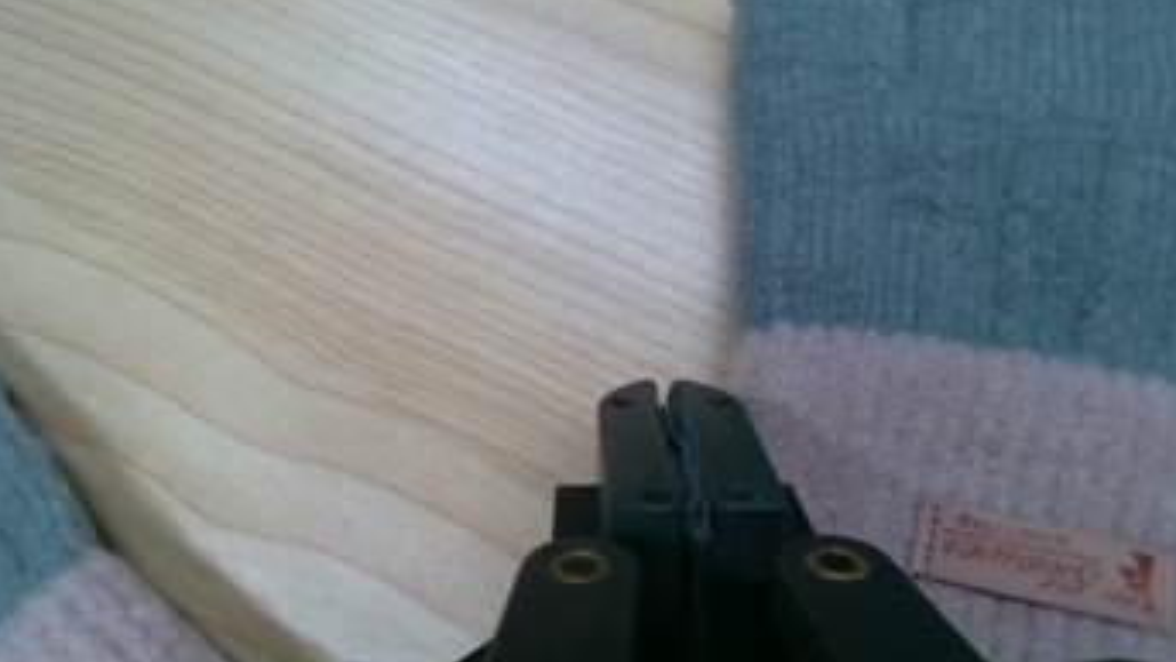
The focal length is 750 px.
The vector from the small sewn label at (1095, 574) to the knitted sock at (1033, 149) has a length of 2.3 inches.
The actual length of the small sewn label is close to 1.2 inches.
